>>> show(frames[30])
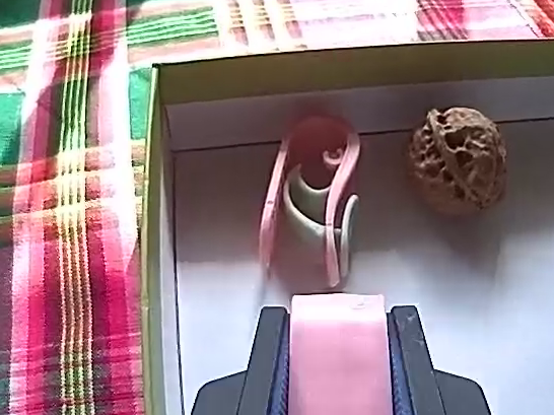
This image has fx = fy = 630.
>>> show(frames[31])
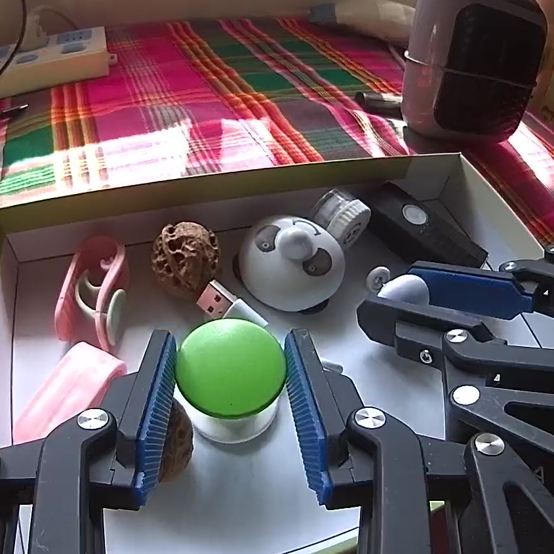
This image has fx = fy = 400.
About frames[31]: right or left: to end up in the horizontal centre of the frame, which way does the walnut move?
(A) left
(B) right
(B) right
